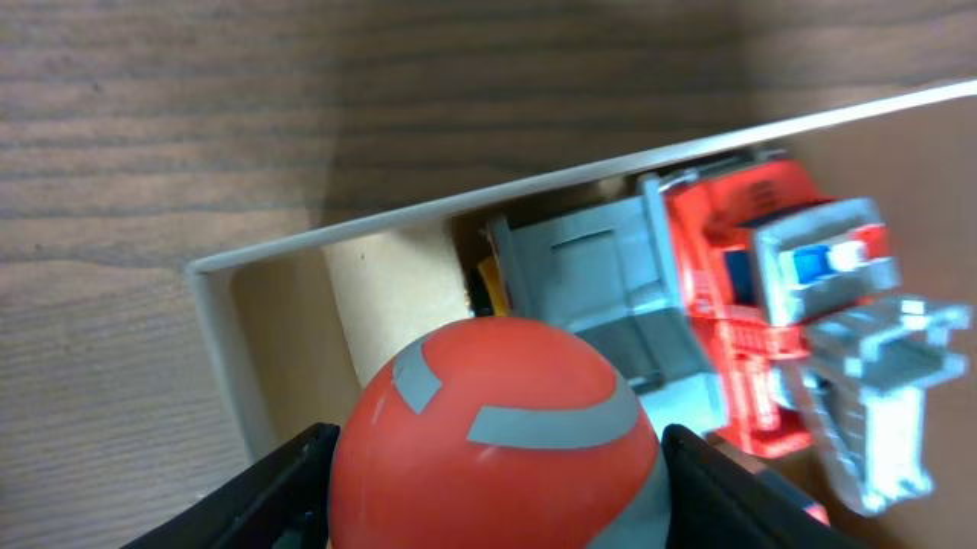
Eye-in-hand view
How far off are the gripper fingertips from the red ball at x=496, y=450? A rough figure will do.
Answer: 0.02 m
